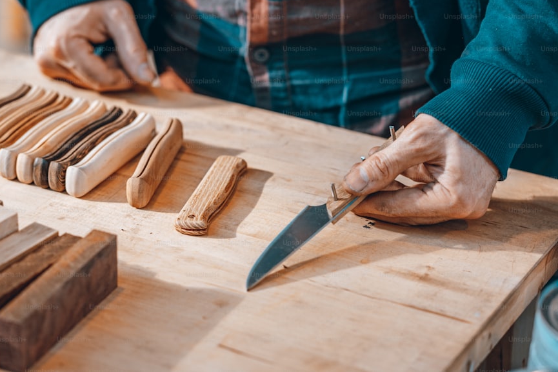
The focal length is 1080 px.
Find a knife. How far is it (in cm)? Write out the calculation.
Location: (307, 227)
Opposite edges: (246, 283), (402, 130)
Apparent size = sqrt((402 - 246)^2 + (283 - 130)^2) = 219 px
Real size: about 18.4 cm
Depth = focal length * real size / apparent size = 1080 * 18.4 / 219 = 90.7 cm
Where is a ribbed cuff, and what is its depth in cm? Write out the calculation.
Location: (488, 109)
Opposite edges: (451, 84), (525, 135)
Apparent size = sqrt((525 - 451)^2 + (135 - 84)^2) = 90 px
Real size: about 7.9 cm
Depth = focal length * real size / apparent size = 1080 * 7.9 / 90 = 94.8 cm
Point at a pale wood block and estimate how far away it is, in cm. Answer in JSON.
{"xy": [37, 137], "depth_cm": 102.8}
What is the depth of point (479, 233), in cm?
95.3
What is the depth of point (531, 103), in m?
0.969
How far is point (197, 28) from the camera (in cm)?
122.4
